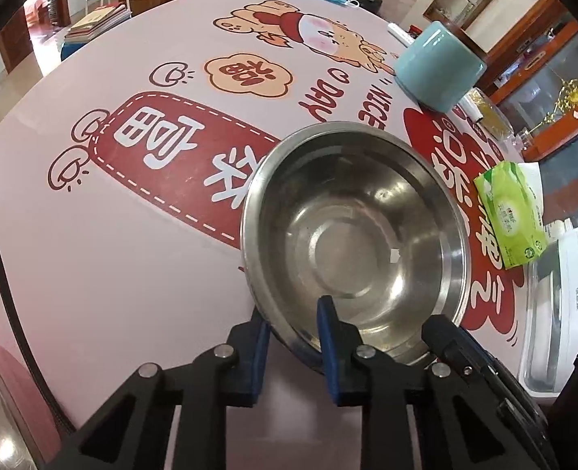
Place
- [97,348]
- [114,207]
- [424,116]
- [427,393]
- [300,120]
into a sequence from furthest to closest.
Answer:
[424,116]
[300,120]
[114,207]
[97,348]
[427,393]

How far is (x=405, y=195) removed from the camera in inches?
6.69

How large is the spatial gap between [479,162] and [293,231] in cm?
35.6

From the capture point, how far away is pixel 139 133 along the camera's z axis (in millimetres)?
161

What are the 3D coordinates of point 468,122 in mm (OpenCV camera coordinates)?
(337, -215, 347)

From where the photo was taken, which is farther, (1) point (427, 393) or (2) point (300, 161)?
(2) point (300, 161)

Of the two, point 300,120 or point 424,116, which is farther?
point 424,116

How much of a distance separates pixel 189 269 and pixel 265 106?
0.506 ft

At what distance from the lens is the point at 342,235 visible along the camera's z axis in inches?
6.88

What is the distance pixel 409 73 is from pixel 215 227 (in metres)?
0.334

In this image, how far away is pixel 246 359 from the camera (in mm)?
77

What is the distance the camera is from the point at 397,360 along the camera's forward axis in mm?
118

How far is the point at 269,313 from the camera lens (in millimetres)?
100

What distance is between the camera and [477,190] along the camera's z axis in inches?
10.53

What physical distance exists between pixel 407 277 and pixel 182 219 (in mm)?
160

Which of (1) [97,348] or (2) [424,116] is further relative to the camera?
(2) [424,116]

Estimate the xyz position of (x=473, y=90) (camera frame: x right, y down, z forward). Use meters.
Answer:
(0.384, -0.306, 0.348)

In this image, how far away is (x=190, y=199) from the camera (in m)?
0.157

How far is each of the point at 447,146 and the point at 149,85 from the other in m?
0.364

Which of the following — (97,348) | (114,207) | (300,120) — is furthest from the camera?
(300,120)

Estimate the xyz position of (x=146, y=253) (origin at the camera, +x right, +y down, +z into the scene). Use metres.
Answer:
(-0.089, 0.011, 0.137)

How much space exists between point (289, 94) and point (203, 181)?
5.08 inches

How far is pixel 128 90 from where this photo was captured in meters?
0.171
